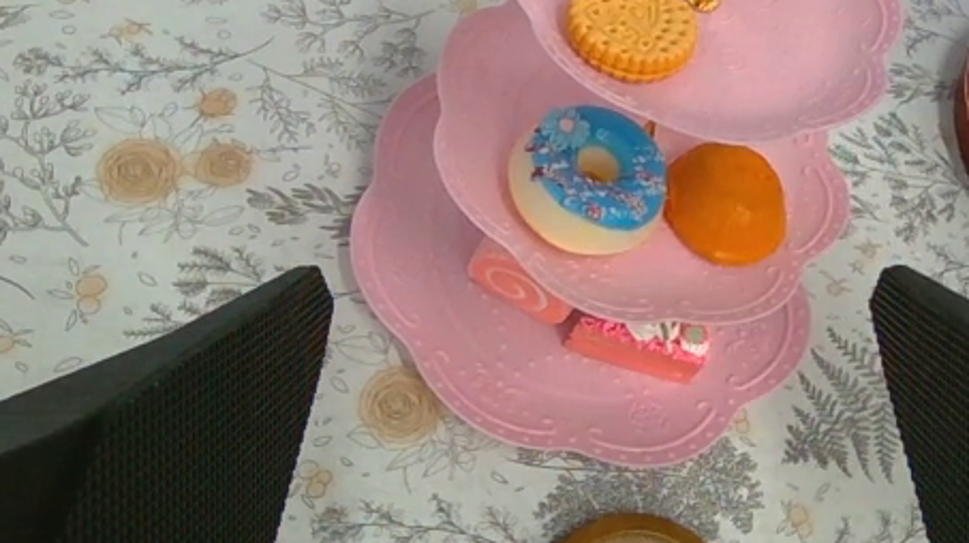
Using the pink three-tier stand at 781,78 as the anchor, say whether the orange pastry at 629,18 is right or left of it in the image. left
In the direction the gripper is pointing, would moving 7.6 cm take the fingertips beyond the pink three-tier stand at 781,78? no
